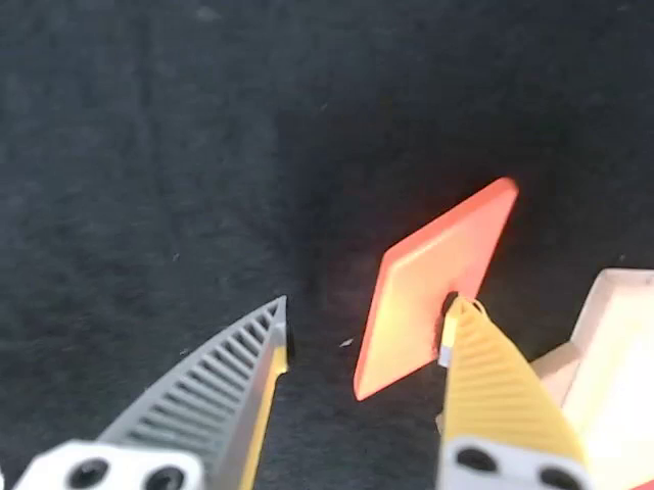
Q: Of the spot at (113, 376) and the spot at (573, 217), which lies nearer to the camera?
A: the spot at (573, 217)
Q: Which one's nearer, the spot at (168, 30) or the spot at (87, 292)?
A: the spot at (168, 30)
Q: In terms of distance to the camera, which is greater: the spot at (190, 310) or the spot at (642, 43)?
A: the spot at (190, 310)
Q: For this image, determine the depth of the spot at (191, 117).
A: approx. 100 mm
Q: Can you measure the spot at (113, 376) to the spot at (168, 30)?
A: approx. 99 mm
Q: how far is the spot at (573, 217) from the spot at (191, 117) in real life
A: approx. 92 mm
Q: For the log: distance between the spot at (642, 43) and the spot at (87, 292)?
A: approx. 140 mm
